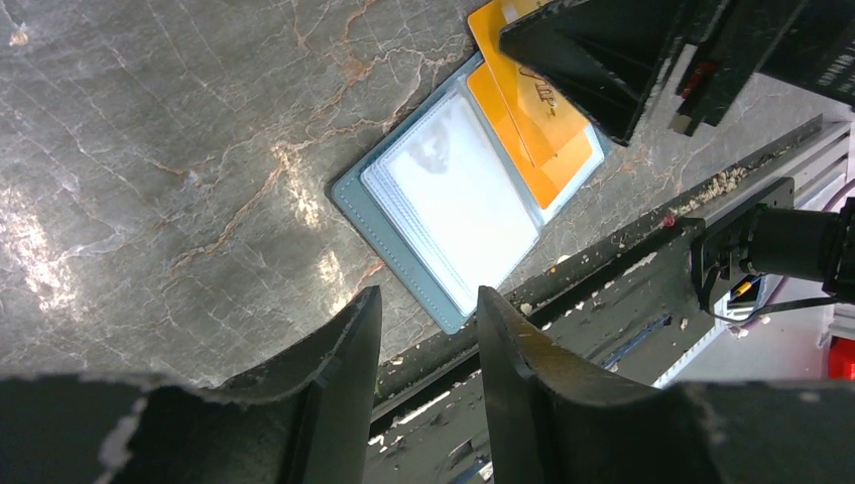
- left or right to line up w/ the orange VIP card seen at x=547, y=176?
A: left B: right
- B
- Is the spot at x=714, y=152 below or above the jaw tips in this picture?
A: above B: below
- A
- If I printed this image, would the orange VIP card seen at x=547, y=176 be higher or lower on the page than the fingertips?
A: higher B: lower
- A
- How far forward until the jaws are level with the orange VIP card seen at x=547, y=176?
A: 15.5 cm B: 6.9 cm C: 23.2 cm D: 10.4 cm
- D
